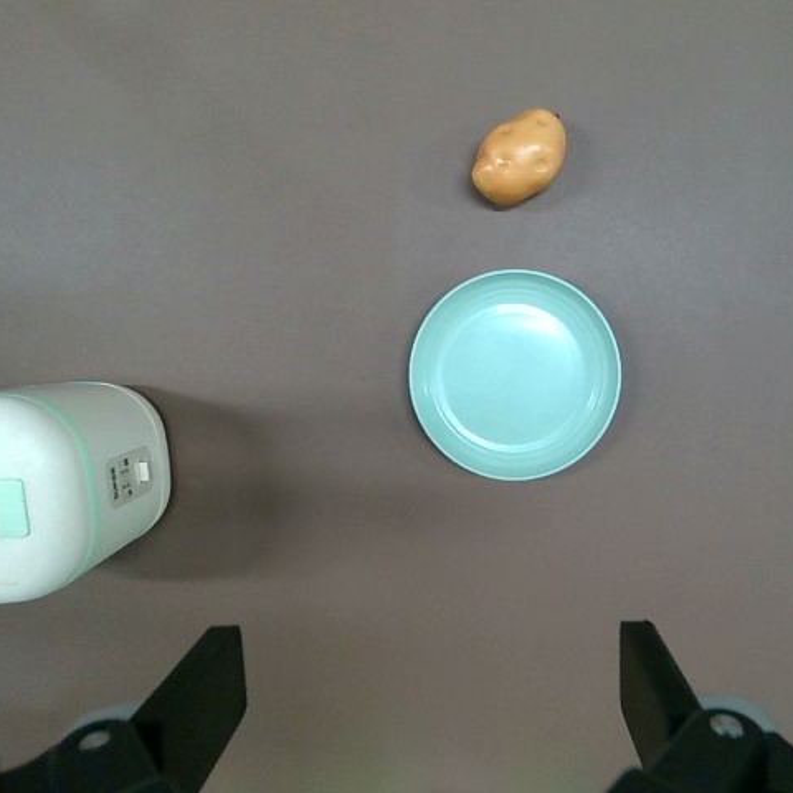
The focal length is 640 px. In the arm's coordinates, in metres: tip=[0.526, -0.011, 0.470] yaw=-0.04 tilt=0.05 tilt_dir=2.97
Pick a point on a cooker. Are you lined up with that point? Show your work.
Cooker: pixel (43, 493)
Spot straight below the gripper: (495, 394)
Error right in the image ≈ -0.326 m
Error up in the image ≈ -0.048 m
Image right, in the arm's axes = (cos(yaw), sin(yaw)) = (cos(-0.04), sin(-0.04)) = (0.999, -0.040)
Image up, in the arm's axes = (-sin(yaw), cos(yaw)) = (0.040, 0.999)
Move = error right × image right + error up × image up = -0.326 × (0.999, -0.040) + (-0.048) × (0.040, 0.999) = (-0.328, -0.035) m
New position = tip + move = (0.526, -0.011) + (-0.328, -0.035) = (0.198, -0.046) m
Distance to move = √((-0.328)² + (-0.035)²) = 0.330 m
Lined up (within 0.02 m)? 0.330 ≥ 0.02, so no
